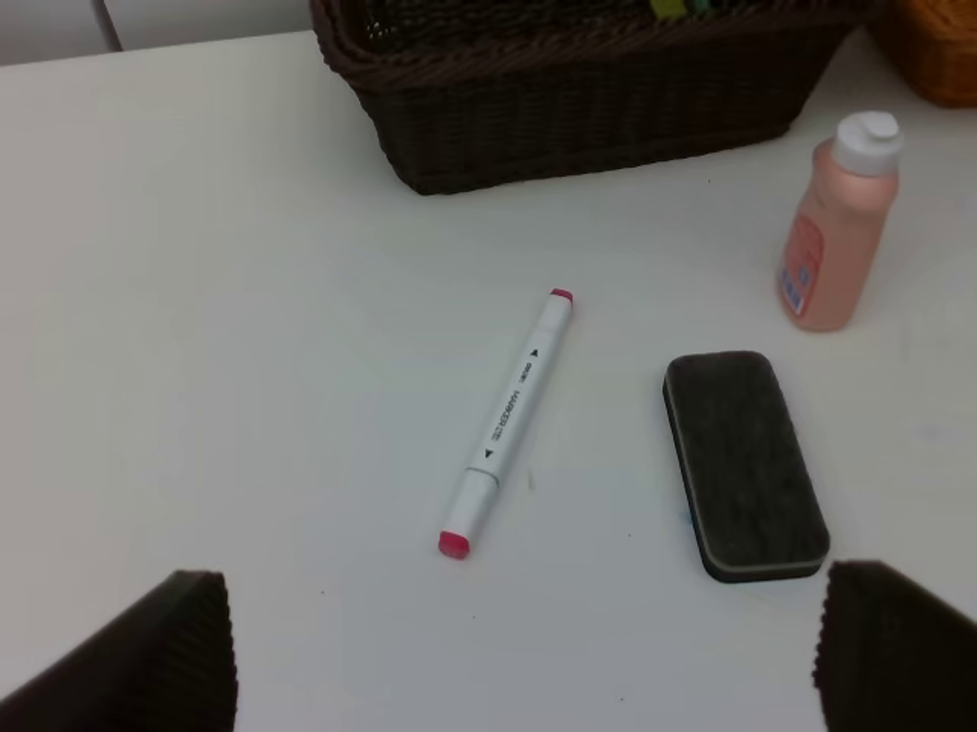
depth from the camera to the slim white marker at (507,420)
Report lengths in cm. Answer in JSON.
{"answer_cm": 45.0}
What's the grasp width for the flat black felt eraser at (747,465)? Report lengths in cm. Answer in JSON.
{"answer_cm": 5.6}
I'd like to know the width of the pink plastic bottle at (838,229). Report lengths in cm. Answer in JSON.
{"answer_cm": 3.9}
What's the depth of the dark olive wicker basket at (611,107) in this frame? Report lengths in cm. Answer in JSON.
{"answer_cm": 51.4}
